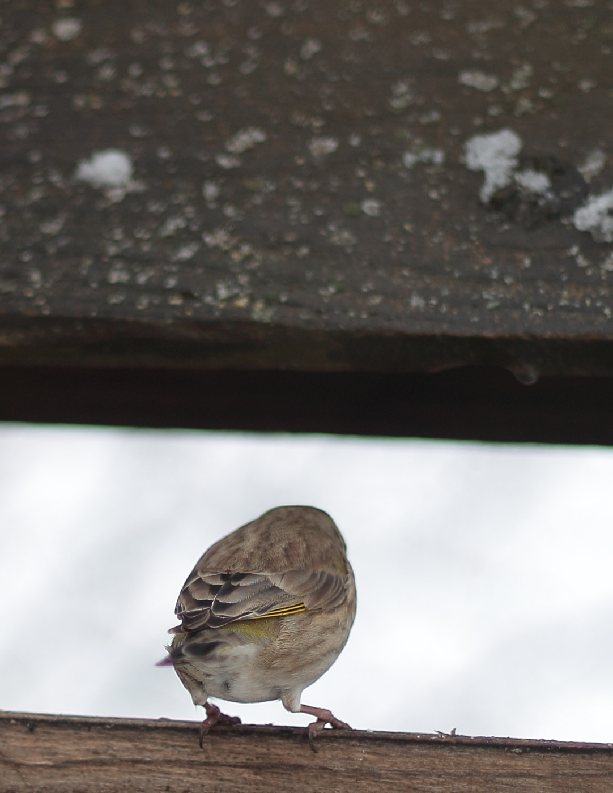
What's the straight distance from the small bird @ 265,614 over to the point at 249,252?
About 18 cm apart.
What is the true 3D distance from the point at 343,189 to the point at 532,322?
Just about 6 cm.
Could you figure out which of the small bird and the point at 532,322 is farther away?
My answer is the small bird.
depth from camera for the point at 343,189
I'd estimate 34 cm.
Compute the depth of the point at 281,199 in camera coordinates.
34 cm.
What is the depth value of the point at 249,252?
Approximately 33 cm.
